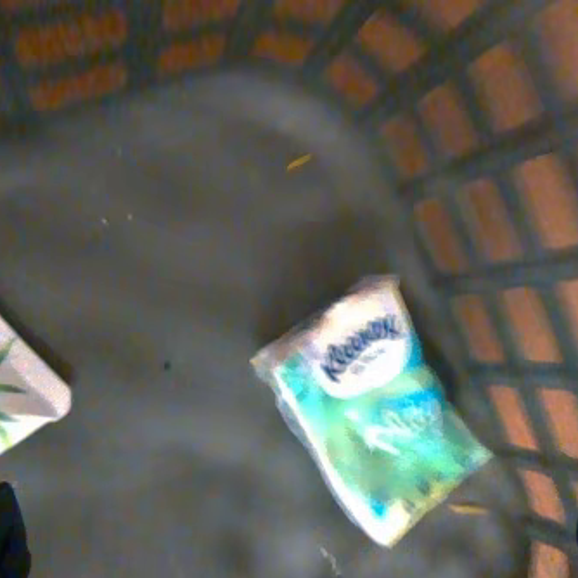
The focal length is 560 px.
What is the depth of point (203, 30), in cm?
15.2
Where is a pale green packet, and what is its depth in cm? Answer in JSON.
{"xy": [366, 409], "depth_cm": 17.6}
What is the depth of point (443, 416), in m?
0.189
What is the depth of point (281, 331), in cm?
19.3
